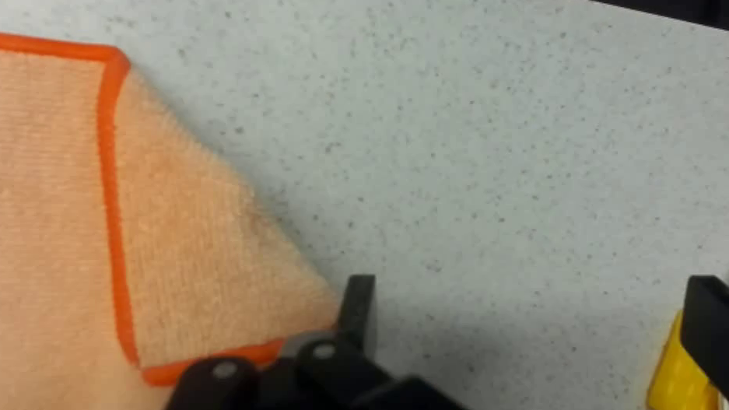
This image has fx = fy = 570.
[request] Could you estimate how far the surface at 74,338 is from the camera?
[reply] Approx. 185 millimeters
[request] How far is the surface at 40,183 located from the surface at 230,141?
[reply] Approx. 57 millimeters
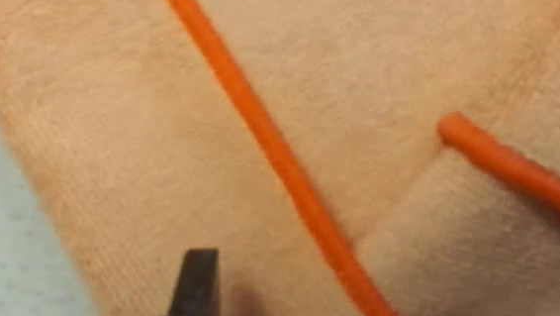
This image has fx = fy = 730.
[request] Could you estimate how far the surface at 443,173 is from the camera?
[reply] Approx. 166 millimeters
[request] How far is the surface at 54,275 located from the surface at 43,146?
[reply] Approx. 40 millimeters
